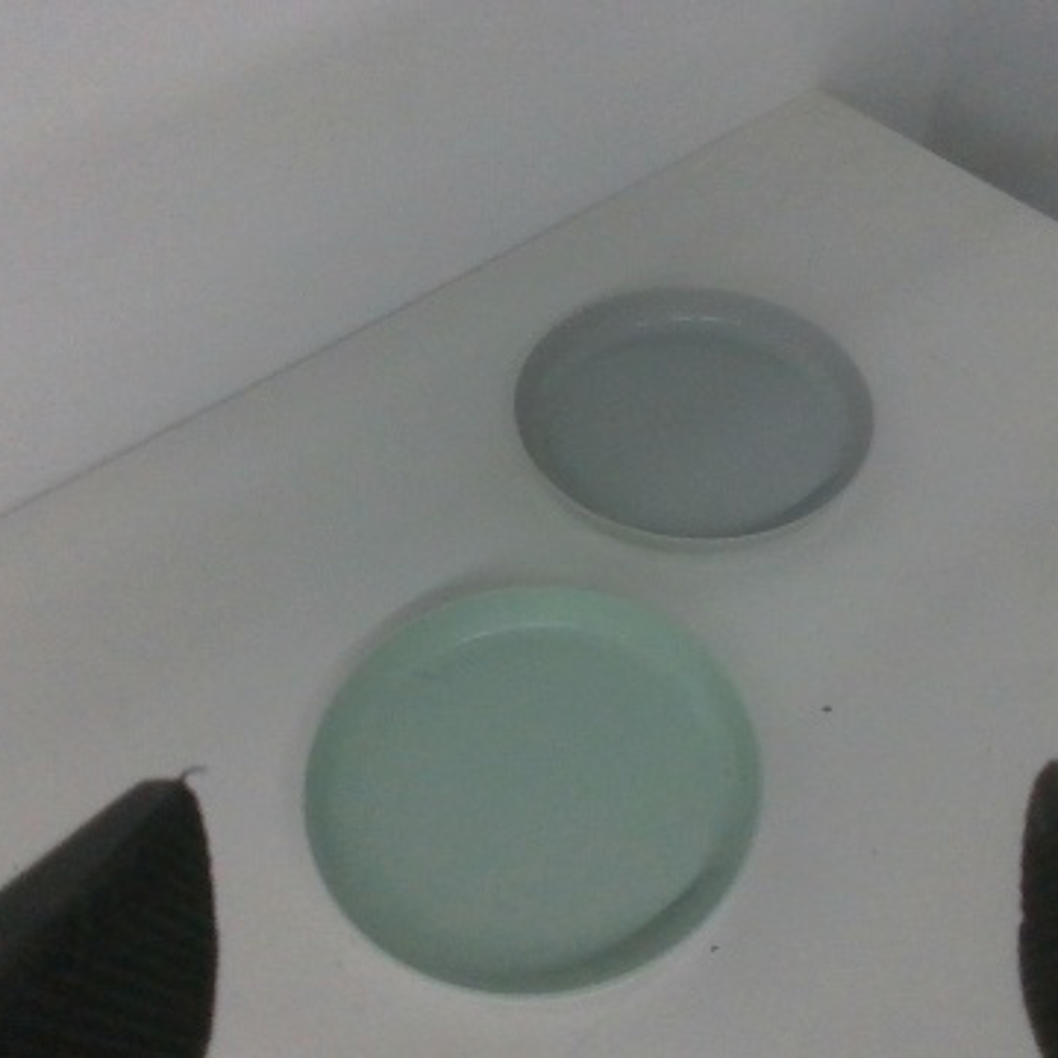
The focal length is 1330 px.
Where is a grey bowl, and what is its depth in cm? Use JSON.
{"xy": [692, 409], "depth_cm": 72.8}
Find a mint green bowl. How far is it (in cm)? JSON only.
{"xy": [527, 783], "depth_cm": 57.1}
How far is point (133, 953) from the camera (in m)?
0.100
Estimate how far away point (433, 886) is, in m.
0.537
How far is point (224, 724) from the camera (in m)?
0.601
